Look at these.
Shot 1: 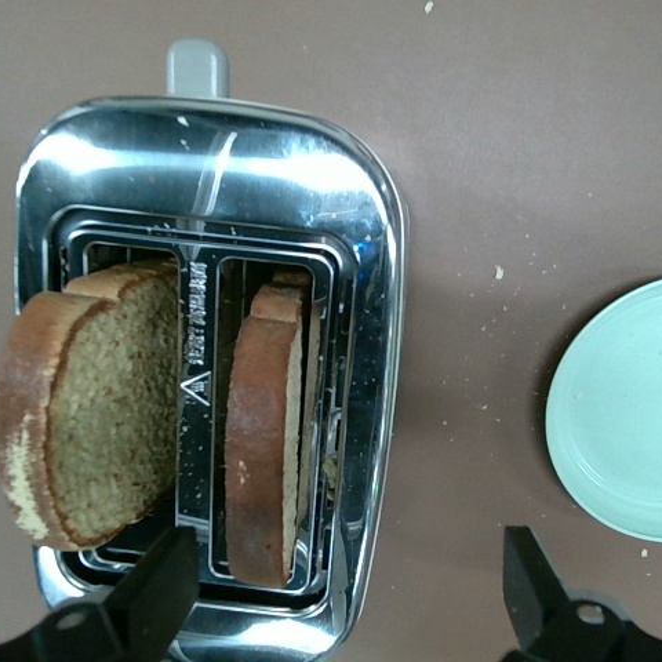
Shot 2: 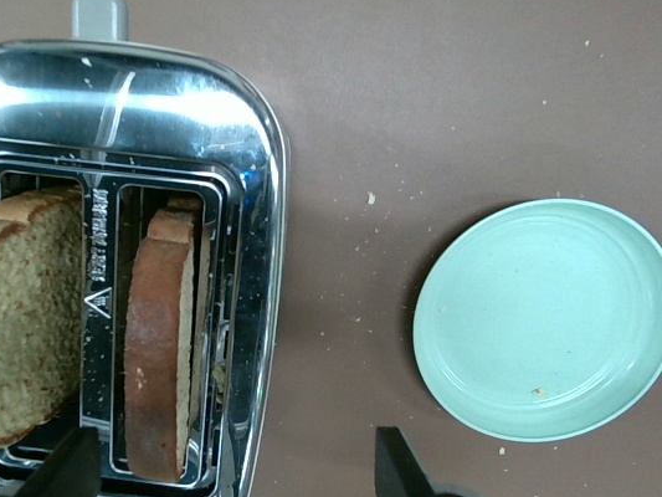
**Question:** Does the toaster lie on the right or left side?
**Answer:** left

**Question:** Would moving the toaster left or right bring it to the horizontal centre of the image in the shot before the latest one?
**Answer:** right

